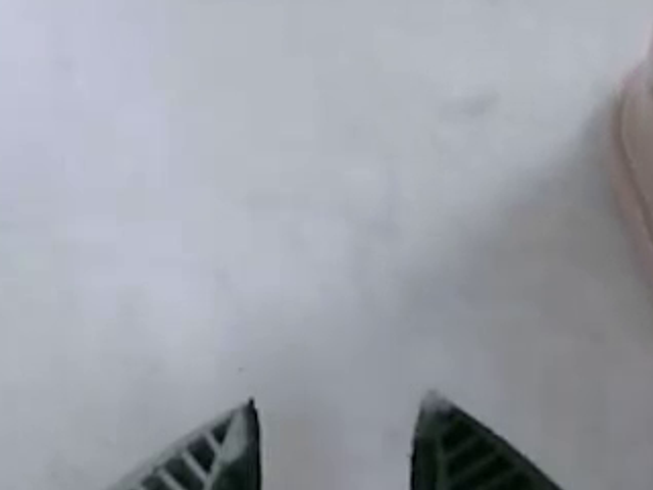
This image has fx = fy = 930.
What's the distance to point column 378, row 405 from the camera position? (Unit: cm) 18.1 centimeters
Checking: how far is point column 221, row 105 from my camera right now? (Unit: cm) 19.5 centimeters
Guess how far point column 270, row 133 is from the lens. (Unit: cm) 19.3 centimeters
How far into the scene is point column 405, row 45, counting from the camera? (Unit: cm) 19.5 centimeters
